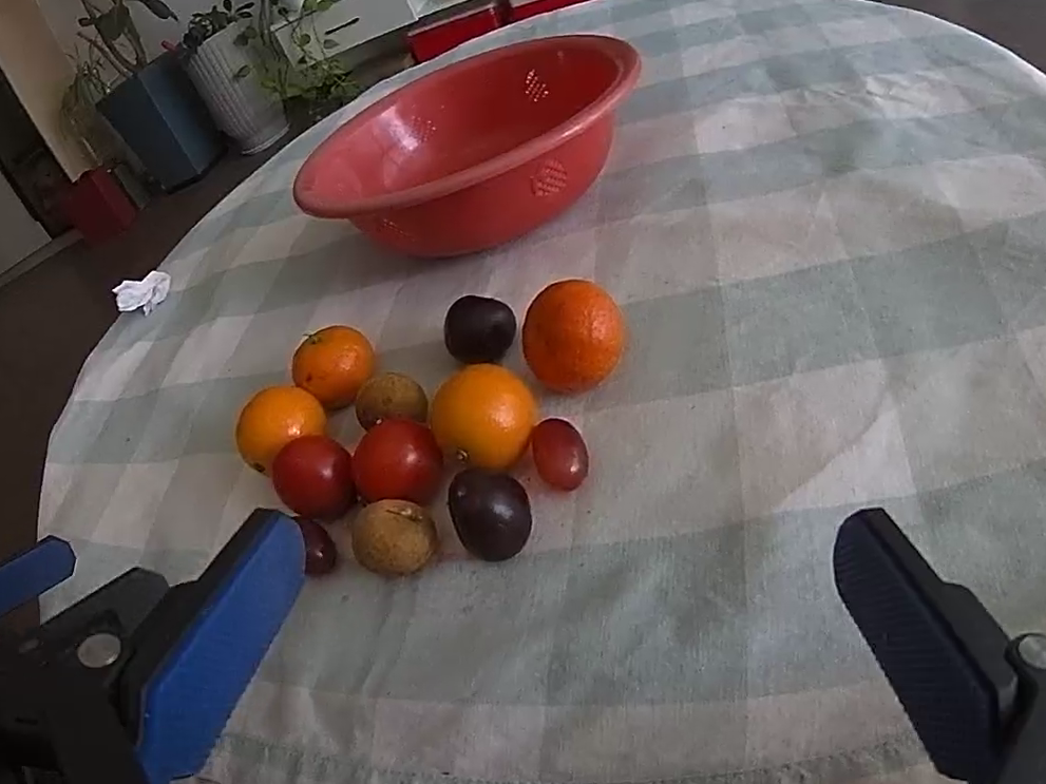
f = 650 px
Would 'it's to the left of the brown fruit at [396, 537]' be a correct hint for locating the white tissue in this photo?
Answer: yes
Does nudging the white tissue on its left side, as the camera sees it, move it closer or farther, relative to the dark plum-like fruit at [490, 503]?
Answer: closer
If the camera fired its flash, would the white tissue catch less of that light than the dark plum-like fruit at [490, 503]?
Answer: yes
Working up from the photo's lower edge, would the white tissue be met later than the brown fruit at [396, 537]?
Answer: yes
